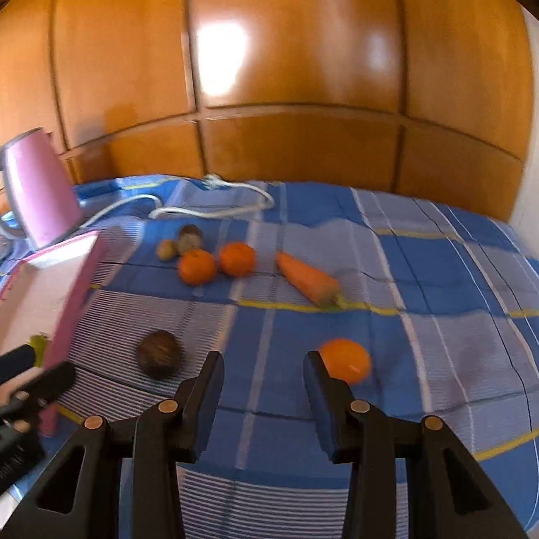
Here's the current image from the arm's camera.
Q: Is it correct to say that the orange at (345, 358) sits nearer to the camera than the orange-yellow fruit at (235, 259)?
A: yes
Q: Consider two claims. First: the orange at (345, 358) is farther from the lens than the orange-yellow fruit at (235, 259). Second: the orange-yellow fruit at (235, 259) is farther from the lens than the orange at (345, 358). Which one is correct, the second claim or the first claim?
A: the second claim
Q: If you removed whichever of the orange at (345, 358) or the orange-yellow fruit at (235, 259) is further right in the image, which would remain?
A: the orange-yellow fruit
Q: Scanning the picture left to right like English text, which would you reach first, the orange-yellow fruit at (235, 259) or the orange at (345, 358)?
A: the orange-yellow fruit
